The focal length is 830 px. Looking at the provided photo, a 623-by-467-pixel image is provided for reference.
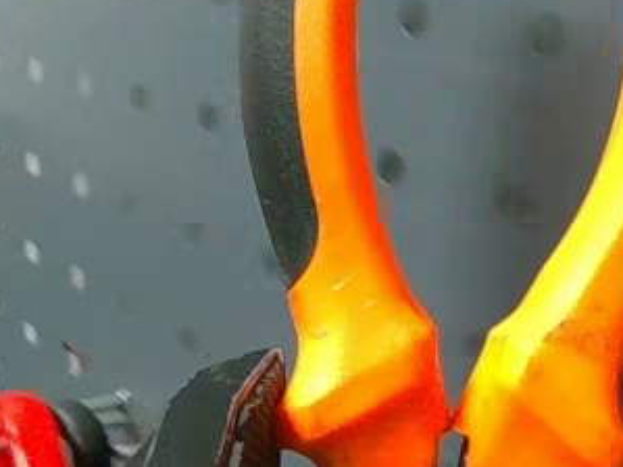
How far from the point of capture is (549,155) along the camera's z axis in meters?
0.119

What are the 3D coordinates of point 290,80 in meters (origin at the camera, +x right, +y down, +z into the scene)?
(-0.002, -0.015, 0.084)

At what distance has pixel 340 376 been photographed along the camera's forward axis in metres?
0.084

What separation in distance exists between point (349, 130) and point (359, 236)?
1.1cm

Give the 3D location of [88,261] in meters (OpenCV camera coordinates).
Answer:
(-0.055, 0.007, 0.206)

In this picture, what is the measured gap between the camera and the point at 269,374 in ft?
0.300

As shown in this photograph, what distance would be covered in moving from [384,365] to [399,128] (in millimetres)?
63

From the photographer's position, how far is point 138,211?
189 mm

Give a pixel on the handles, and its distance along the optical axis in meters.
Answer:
(338, 240), 0.085 meters

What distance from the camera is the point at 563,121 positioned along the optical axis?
0.117 meters

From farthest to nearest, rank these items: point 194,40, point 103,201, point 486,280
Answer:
point 103,201 → point 194,40 → point 486,280

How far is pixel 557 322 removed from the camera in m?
0.083

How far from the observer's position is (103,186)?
0.649 feet

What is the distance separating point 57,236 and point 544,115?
139mm

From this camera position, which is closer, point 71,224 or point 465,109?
point 465,109

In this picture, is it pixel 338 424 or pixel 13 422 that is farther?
pixel 13 422

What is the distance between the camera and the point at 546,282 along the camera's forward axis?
0.283 feet

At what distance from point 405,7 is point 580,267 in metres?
0.065
